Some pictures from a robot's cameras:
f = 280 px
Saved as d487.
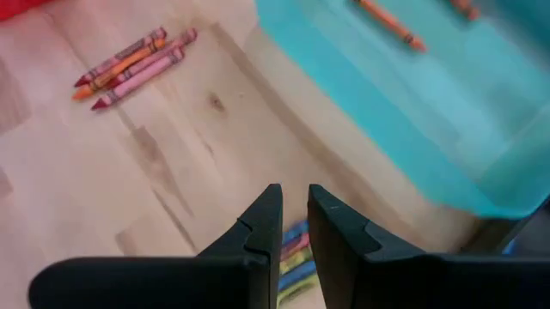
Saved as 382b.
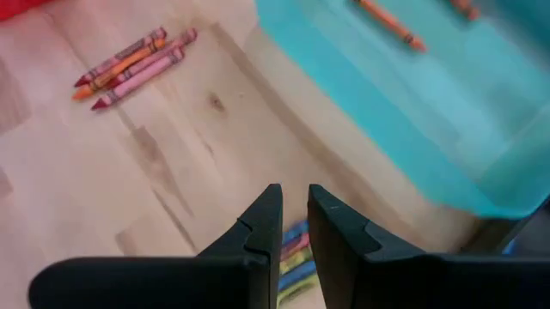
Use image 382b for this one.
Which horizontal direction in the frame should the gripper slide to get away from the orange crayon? Right
